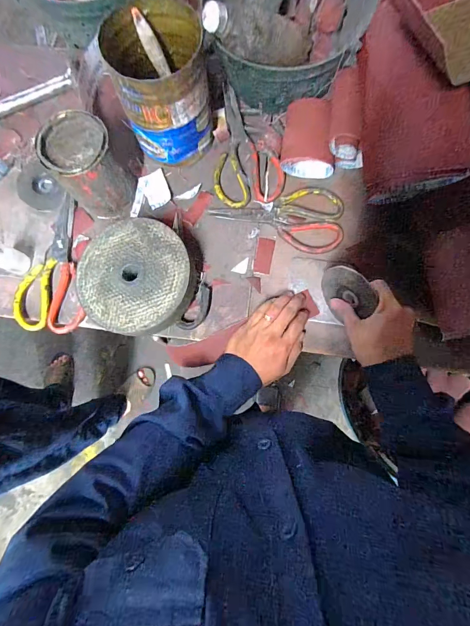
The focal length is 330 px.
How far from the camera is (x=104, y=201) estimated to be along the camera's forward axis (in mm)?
483

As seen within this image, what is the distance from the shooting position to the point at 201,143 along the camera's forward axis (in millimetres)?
520

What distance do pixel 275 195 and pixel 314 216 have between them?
73mm

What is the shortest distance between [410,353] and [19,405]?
0.88 meters

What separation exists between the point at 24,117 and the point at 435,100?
2.104ft

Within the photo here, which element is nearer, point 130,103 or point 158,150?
point 130,103

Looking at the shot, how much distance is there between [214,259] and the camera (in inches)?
20.44

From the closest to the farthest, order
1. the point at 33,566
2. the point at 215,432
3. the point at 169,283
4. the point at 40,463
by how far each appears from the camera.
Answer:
1. the point at 33,566
2. the point at 215,432
3. the point at 169,283
4. the point at 40,463

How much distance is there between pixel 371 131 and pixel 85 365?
1.36m

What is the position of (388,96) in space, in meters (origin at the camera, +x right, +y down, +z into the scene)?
(0.199, -0.280, 0.421)

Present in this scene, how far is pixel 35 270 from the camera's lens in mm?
512

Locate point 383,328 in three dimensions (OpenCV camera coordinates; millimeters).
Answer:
(181, 19, 401)

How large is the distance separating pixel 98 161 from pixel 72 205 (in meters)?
0.14

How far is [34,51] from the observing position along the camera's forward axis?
59.8cm

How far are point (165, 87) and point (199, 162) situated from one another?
0.15m

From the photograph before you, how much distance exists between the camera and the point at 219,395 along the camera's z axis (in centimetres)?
42.5

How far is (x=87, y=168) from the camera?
16.59 inches

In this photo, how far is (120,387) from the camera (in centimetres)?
143.6

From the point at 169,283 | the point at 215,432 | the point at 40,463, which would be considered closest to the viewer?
the point at 215,432

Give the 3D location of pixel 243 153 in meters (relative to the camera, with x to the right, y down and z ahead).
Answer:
(0.013, -0.264, 0.539)

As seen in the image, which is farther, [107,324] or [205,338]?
[205,338]

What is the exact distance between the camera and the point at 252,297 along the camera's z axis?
0.51 metres
